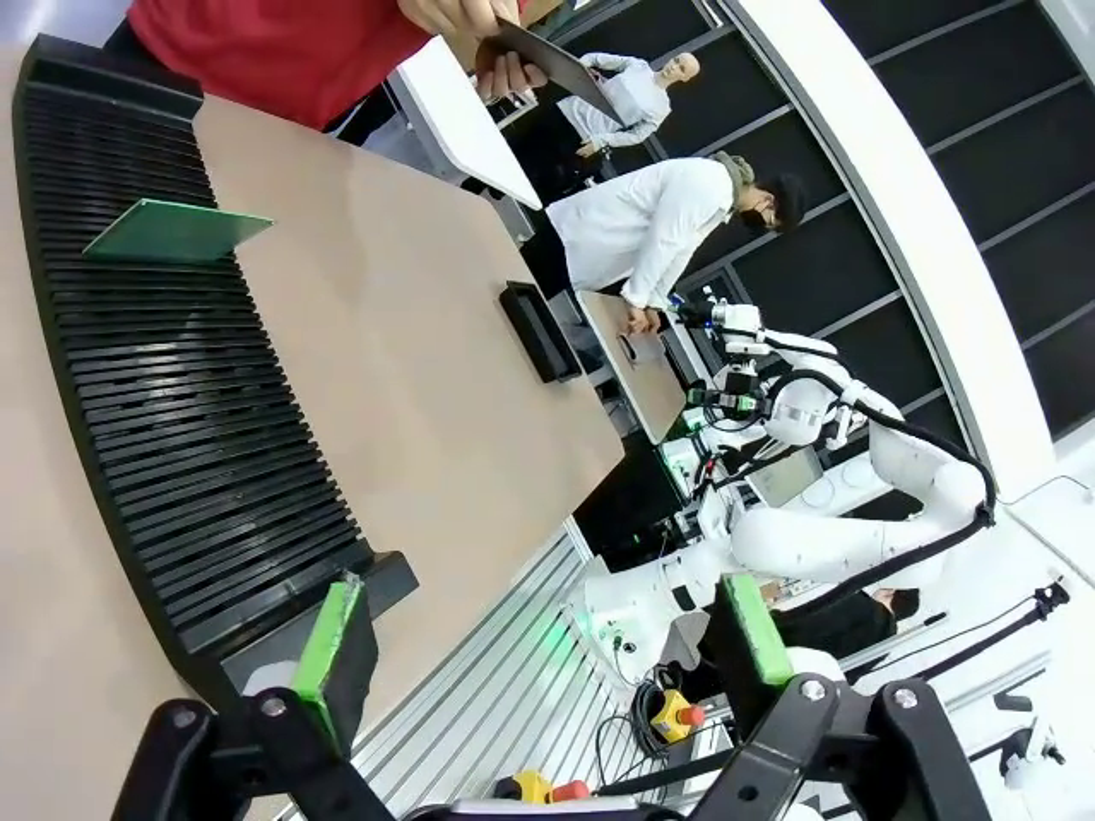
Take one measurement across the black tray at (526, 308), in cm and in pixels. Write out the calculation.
Actual span ≈ 18.6 cm
Opposite edges: (513, 283), (565, 380)
Span in the image = √((565 − 513)² + (380 − 283)²) = 110 px
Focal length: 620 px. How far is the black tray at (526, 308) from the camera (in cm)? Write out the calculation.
Distance from the camera = focal length × actual span / span in the image = 620 × 18.6 / 110 = 104.8 cm
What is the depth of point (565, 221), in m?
2.192
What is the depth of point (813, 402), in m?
1.137
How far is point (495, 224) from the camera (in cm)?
116.9
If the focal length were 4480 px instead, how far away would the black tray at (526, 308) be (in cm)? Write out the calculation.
Distance from the camera = focal length × actual span / span in the image = 4480 × 18.6 / 110 = 757.5 cm
